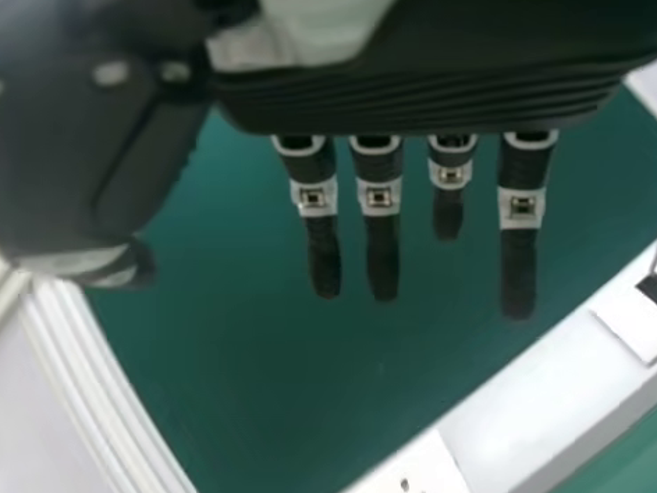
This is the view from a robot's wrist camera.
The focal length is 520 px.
Query: 30 cm: is the spot at pixel (x=66, y=431) farther than that from the camera? True or false?
Result: True.
Query: which of the spot at pixel (x=583, y=390) and the spot at pixel (x=428, y=286) does the camera see from farther away
Result: The spot at pixel (x=428, y=286) is deeper.
Query: From where the camera sits, does the spot at pixel (x=36, y=343) lie nearer than the spot at pixel (x=614, y=394)? True or false?
Result: False.
